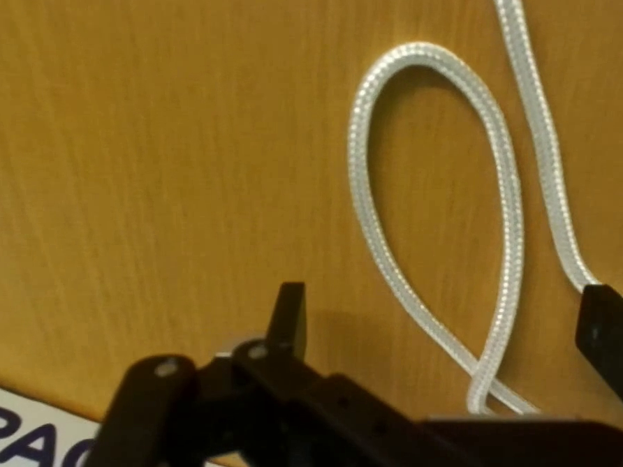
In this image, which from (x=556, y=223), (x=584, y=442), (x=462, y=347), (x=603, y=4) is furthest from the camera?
(x=462, y=347)

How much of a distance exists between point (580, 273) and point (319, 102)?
0.336ft

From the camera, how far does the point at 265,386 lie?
104 millimetres

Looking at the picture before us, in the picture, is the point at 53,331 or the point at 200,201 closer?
the point at 200,201

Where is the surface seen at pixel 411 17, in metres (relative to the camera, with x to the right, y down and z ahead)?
(0.028, -0.060, 0.140)

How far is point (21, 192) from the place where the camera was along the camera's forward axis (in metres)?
0.18

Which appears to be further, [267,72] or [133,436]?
[267,72]

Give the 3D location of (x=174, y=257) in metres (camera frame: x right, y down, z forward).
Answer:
(-0.047, 0.009, 0.182)

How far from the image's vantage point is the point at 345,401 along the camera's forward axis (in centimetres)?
9.1

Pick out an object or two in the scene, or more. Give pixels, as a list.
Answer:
- white rope (512, 229)

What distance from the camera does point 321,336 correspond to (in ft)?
0.62

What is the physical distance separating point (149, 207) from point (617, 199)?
152mm

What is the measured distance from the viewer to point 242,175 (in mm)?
166

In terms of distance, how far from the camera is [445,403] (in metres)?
0.20

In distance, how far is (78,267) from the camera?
7.43 inches

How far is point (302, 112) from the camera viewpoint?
155 mm

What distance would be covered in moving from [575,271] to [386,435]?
0.11 m

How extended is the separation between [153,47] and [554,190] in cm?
12.8
